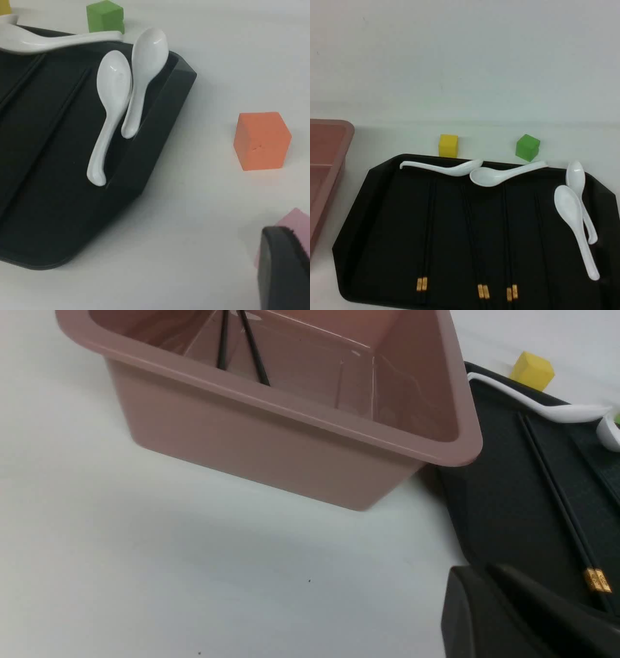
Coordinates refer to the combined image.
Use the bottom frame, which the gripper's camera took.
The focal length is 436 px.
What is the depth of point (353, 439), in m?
0.225
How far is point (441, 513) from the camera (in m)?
0.322
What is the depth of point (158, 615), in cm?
20.8
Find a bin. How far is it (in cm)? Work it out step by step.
Position in the image: (266, 440)
Edges: (122, 410), (474, 410)
Apparent span = 474 - 122 = 352 px
Real span ≈ 20.1 cm
Distance from the camera = focal length * real span / apparent span = 436 * 20.1 / 352 = 24.9 cm
